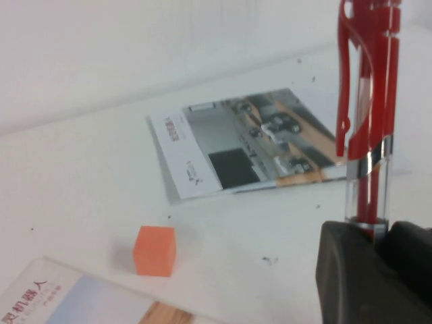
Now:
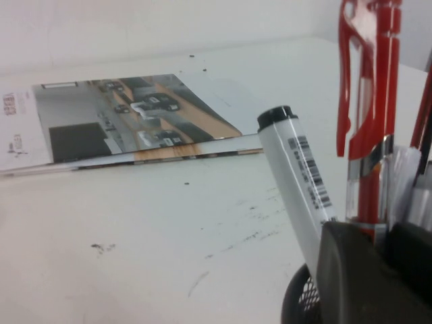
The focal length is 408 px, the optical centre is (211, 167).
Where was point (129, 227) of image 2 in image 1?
[285, 245]
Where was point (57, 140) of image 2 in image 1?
[218, 166]
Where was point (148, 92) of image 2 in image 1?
[272, 111]
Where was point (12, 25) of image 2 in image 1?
[162, 56]
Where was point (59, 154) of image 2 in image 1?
[224, 181]
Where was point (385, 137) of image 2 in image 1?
moved
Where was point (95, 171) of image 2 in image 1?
[250, 195]
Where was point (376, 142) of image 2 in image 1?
moved
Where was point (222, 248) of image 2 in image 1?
hidden
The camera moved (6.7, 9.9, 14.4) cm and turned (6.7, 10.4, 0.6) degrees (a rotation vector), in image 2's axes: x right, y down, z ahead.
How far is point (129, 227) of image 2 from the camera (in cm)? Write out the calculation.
Same point in image 1: (285, 245)
Lens distortion: small
Corrected for the turn = (285, 245) rotated by (-6.7, -10.4, -0.6) degrees = (212, 294)
Parallax in x = 212 − 129 = 83 px
Pixels from centre = 212 − 211 = 1 px
Depth = (focal length × move right − pixels from centre × move ahead) / parallax = (408 × 6.7 − 1 × 14.4) / 83 = (2733.6 − 14.4) / 83 = 2719.2 / 83 = 32.8 cm
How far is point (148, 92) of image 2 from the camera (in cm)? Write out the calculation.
Same point in image 1: (272, 111)
Lens distortion: small
Corrected for the turn = (272, 111) rotated by (-6.7, -10.4, -0.6) degrees = (197, 159)
Parallax in y = 159 − 92 = 67 px
Pixels from centre = 159 − 167 = -8 px
Depth = (focal length × move down − pixels from centre × move ahead) / parallax = (408 × 9.9 − (-8) × 14.4) / 67 = (4039.2 − (-115.2)) / 67 = 4154.4 / 67 = 62.0 cm
